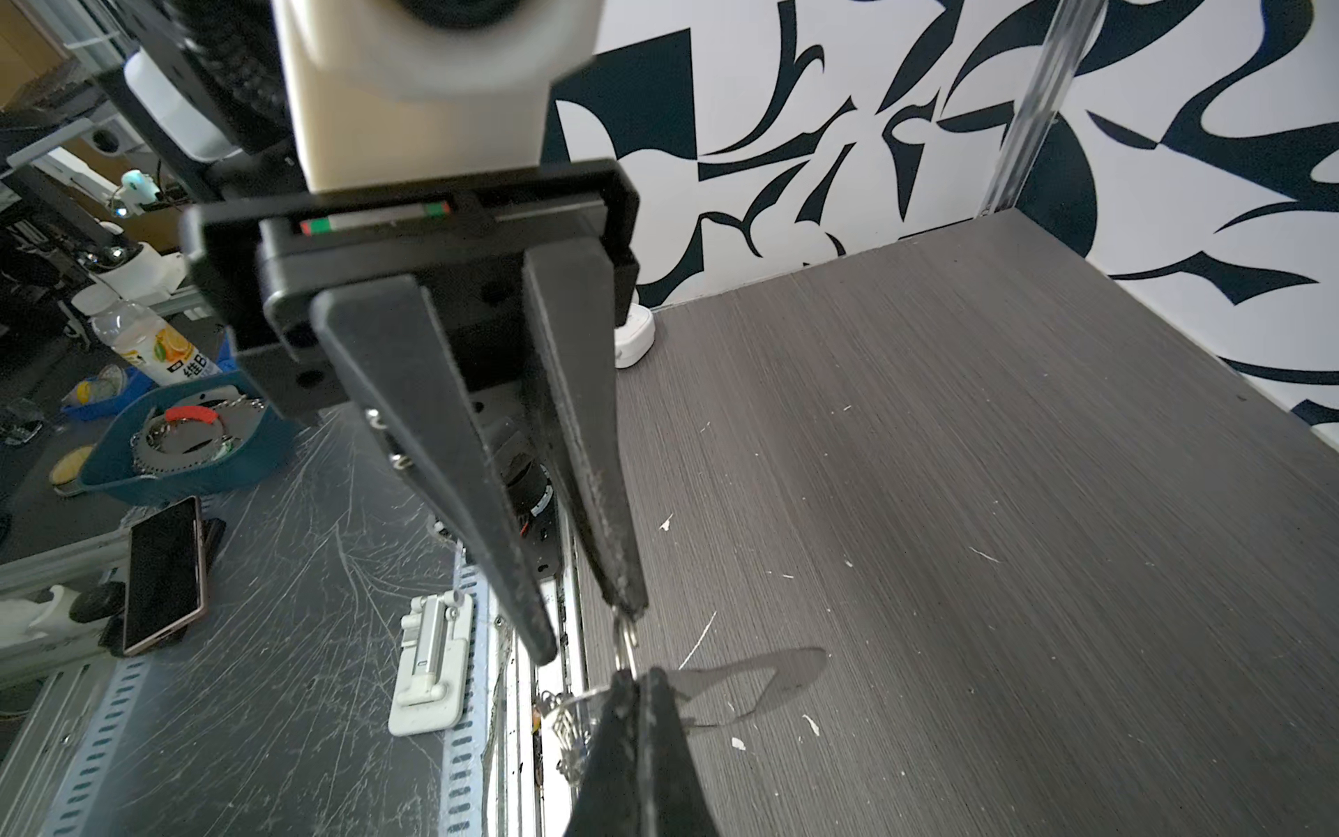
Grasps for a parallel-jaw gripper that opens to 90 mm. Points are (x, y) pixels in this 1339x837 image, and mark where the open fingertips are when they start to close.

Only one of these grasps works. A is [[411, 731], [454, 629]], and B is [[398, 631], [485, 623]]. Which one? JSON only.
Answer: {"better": "B", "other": "too_narrow"}

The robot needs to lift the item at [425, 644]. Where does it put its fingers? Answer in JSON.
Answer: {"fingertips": [[393, 669], [481, 653]]}

